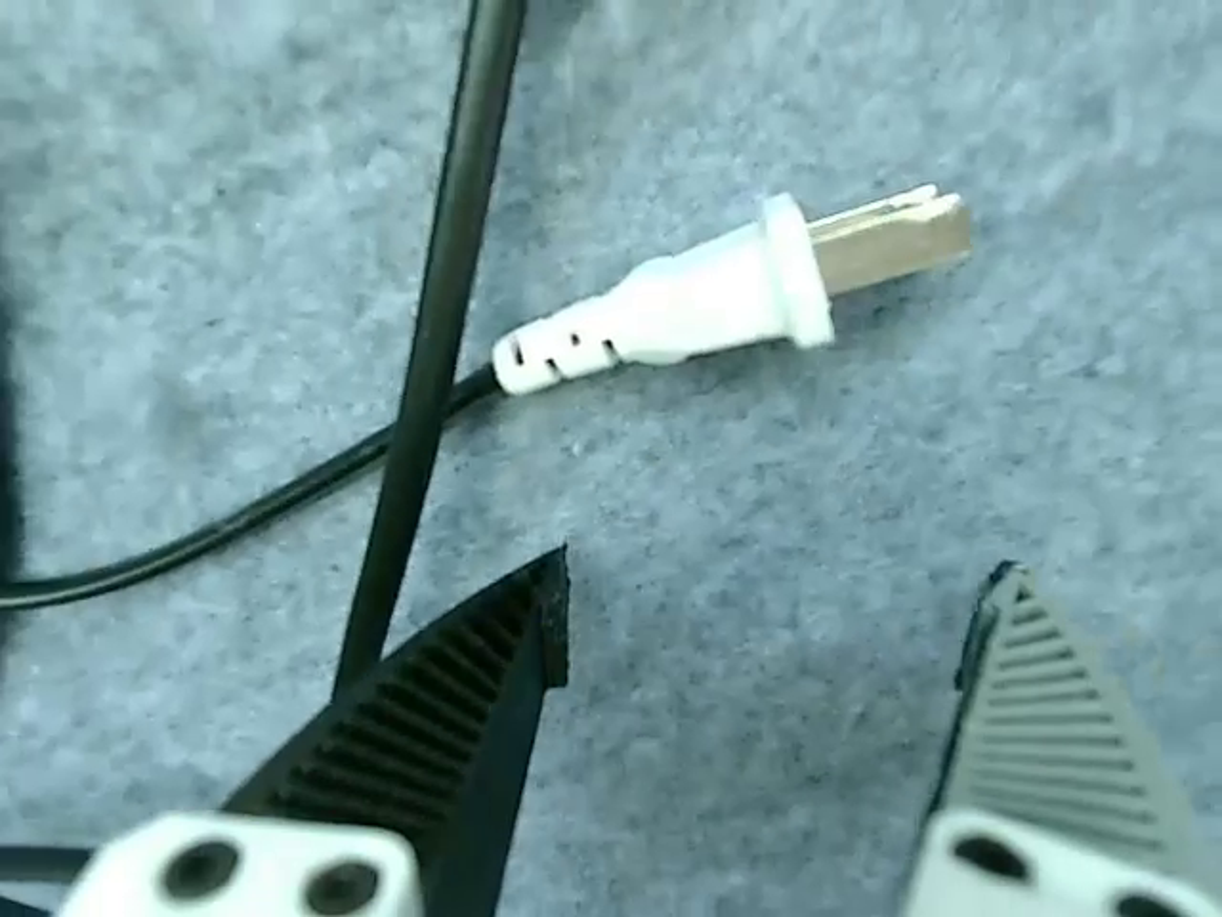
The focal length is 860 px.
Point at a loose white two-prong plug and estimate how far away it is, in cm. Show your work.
Pixel: (736, 295)
Opposite edges: (562, 308), (971, 242)
Apparent size = √((971 - 562)² + (308 - 242)²) = 414 px
True size ≈ 4.4 cm
Depth = focal length × true size / apparent size = 860 × 4.4 / 414 = 9.1 cm
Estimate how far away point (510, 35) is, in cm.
8.5
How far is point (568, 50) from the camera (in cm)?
9.5
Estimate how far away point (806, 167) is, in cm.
10.2
